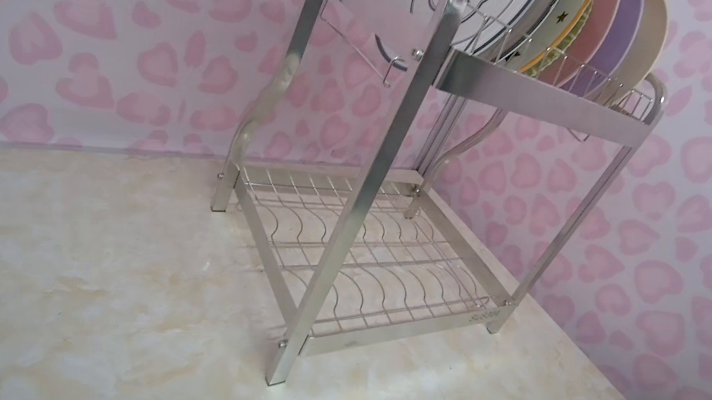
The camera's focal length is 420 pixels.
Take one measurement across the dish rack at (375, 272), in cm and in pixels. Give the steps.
Physical size: about 39.9 cm
Opposite edges: (269, 383), (495, 18)
Apparent size = sqrt((495 - 269)^2 + (383 - 18)^2) = 429 px
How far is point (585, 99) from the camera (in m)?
0.416
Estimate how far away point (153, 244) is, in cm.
51.9
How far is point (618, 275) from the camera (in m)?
0.778
